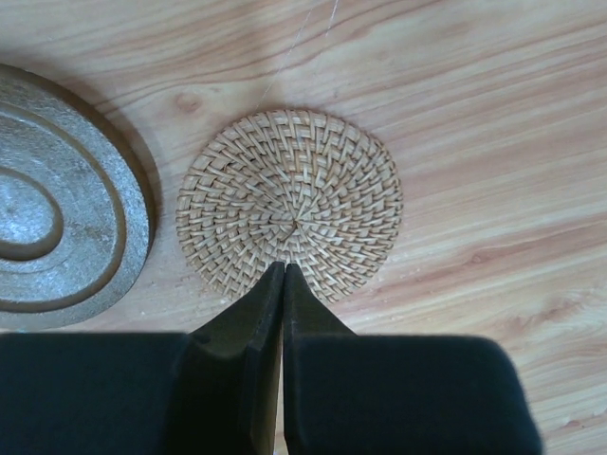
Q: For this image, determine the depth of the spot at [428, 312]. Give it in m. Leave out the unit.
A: 0.203
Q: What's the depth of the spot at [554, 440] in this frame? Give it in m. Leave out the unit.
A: 0.277
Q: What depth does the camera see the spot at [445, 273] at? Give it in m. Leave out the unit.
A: 0.193
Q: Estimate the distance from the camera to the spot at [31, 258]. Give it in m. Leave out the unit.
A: 0.150
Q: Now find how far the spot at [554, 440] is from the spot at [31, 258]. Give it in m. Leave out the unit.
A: 0.361
